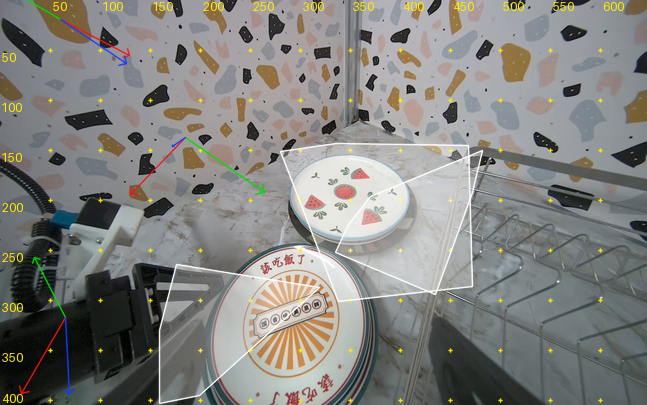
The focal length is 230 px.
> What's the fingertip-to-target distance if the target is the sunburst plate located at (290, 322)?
200 mm
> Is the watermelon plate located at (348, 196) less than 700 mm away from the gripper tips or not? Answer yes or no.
Yes
